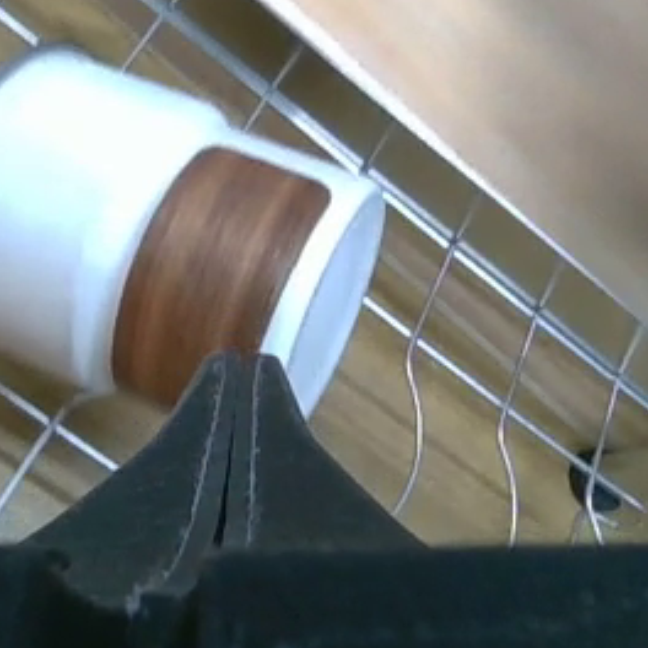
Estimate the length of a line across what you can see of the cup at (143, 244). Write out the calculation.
Real size ~ 7.0 cm
Endpoints: (84, 389), (202, 101)
Size in the image = sqrt((202 - 84)**2 + (389 - 101)**2) = 311 px
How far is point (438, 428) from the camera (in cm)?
34.2
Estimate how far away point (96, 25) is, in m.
0.326
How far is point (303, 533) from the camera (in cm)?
7.9
